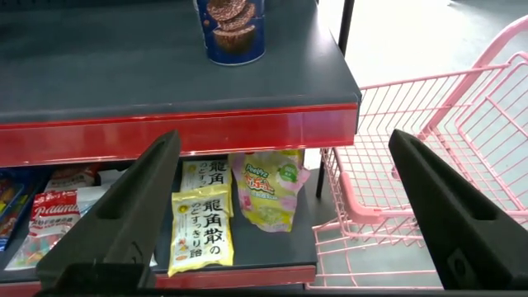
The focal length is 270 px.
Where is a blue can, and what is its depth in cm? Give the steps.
Position in the image: (232, 17)
Endpoints: (203, 32), (263, 32)
Size in the image = 263 − 203 = 60 px
Actual size ≈ 5.8 cm
Depth = focal length × actual size / size in the image = 270 × 5.8 / 60 = 26.1 cm
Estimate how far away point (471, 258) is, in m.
0.072
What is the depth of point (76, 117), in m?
0.231
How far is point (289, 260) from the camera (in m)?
0.542
